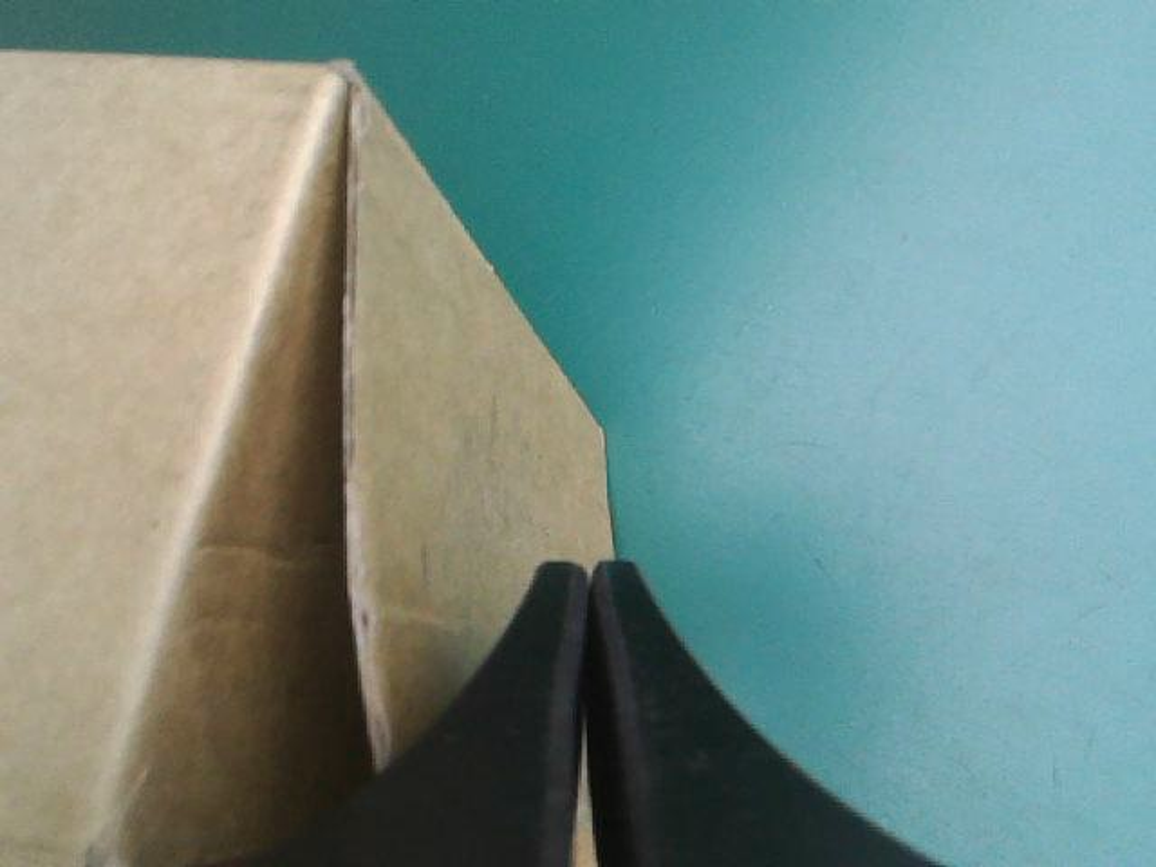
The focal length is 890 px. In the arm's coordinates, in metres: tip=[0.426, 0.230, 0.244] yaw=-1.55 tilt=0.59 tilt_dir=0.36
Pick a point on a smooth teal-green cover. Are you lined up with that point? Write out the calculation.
Smooth teal-green cover: at (828, 248)
Going straight down, the gripper lands at: (684, 593)
Gap right in the image ≈ 0.044 m
Gap up in the image ≈ 0.104 m
Image right, in the arm's axes = (cos(yaw), sin(yaw)) = (cos(-1.55), sin(-1.55)) = (0.021, -1.000)
Image up, in the arm's axes = (-sin(yaw), cos(yaw)) = (1.000, 0.021)
Move = gap right · image right + gap up · image up = 0.044 · (0.021, -1.000) + 0.104 · (1.000, 0.021) = (0.105, -0.042) m
New position = tip + move = (0.426, 0.230) + (0.105, -0.042) = (0.531, 0.188) m
Distance to move = √(0.105² + (-0.042)²) = 0.113 m
Lined up (within 0.02 m)? 0.113 ≥ 0.02, so no
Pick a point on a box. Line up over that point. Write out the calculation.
Box: at (298, 347)
Going straight down, the gripper lands at: (684, 593)
Gap right in the image ≈ -0.026 m
Gap up in the image ≈ 0.033 m
Image right, in the arm's axes = (cos(yaw), sin(yaw)) = (cos(-1.55), sin(-1.55)) = (0.021, -1.000)
Image up, in the arm's axes = (-sin(yaw), cos(yaw)) = (1.000, 0.021)
Move = gap right · image right + gap up · image up = -0.026 · (0.021, -1.000) + 0.033 · (1.000, 0.021) = (0.032, 0.027) m
New position = tip + move = (0.426, 0.230) + (0.032, 0.027) = (0.458, 0.257) m
Distance to move = √(0.032² + 0.027²) = 0.042 m
Lined up before the move (within 0.02 m)? 0.042 ≥ 0.02, so no
